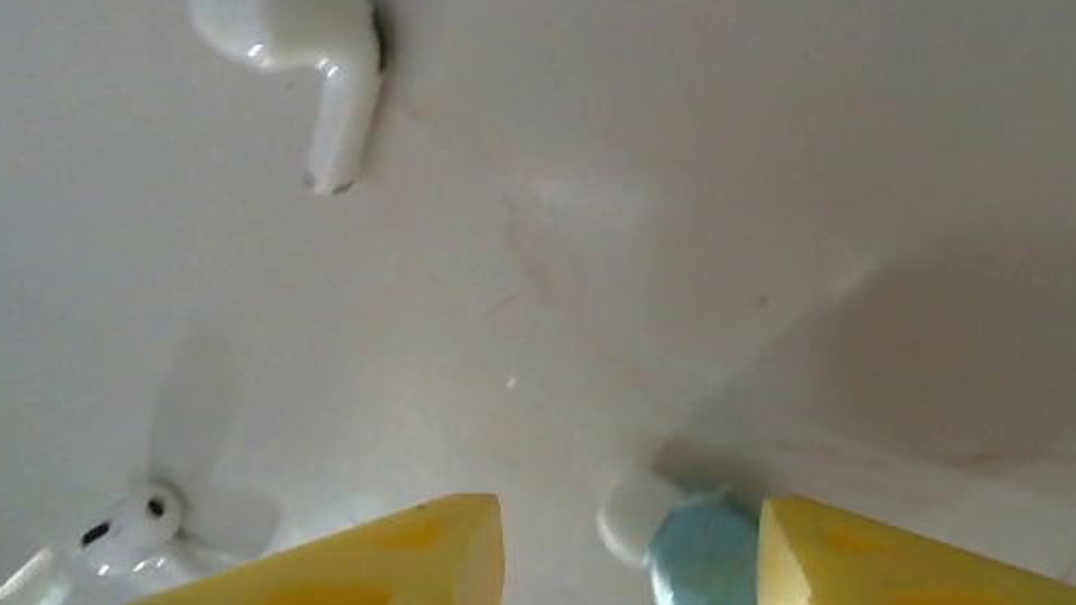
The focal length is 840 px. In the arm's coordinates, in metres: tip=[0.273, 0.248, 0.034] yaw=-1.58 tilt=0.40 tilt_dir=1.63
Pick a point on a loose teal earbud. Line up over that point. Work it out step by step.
Loose teal earbud: pixel (706, 580)
Going straight down, the gripper lands at: (690, 423)
Gap right in the picture ≈ 0.006 m
Gap up in the picture ≈ -0.016 m
Picture right, in the arm's axes = (cos(yaw), sin(yaw)) = (cos(-1.58), sin(-1.58)) = (-0.009, -1.000)
Picture up, in the arm's axes = (-sin(yaw), cos(yaw)) = (1.000, -0.009)
Move = gap right × picture right + gap up × picture up = 0.006 × (-0.009, -1.000) + (-0.016) × (1.000, -0.009) = (-0.016, -0.006) m
Goal = tip + move = (0.273, 0.248) + (-0.016, -0.006) = (0.257, 0.242) m
Distance to move = √((-0.016)² + (-0.006)²) = 0.017 m
Already lined up (within 0.02 m)? 0.017 < 0.02, so yes
